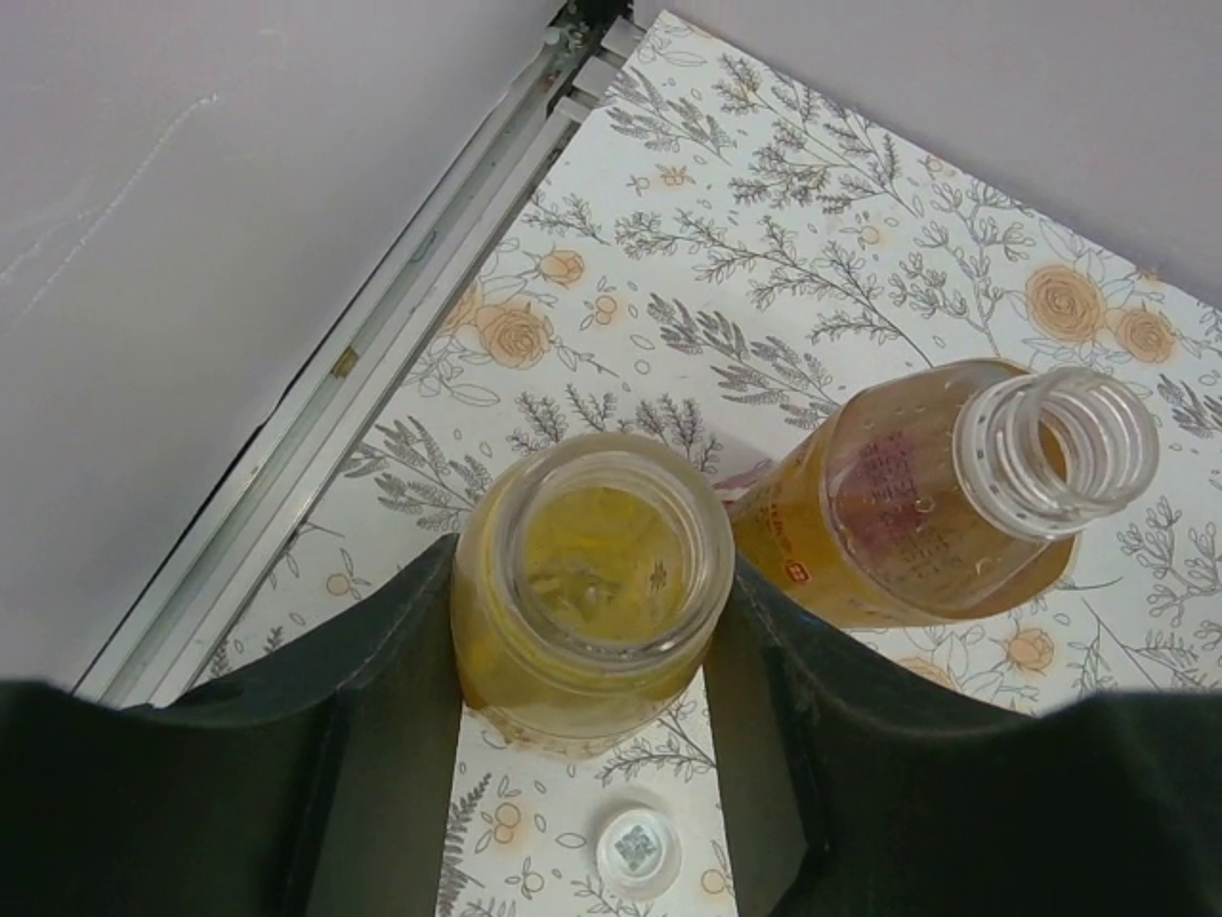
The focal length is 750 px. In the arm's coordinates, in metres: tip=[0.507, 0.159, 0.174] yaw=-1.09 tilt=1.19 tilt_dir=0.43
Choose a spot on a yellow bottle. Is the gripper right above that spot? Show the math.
Yellow bottle: at (940, 501)
Spot straight below the gripper: (589, 556)
Gap right in the image ~ 0.069 m
Gap up in the image ~ 0.010 m
Image right, in the arm's axes = (cos(yaw), sin(yaw)) = (cos(-1.09), sin(-1.09)) = (0.462, -0.887)
Image up, in the arm's axes = (-sin(yaw), cos(yaw)) = (0.887, 0.462)
Move = gap right * image right + gap up * image up = 0.069 * (0.462, -0.887) + 0.010 * (0.887, 0.462) = (0.041, -0.057) m
Target = tip + move = (0.507, 0.159) + (0.041, -0.057) = (0.548, 0.102) m
Distance to move = sqrt(0.041**2 + (-0.057)**2) = 0.070 m
Lined up (within 0.02 m)? 0.070 >= 0.02, so no
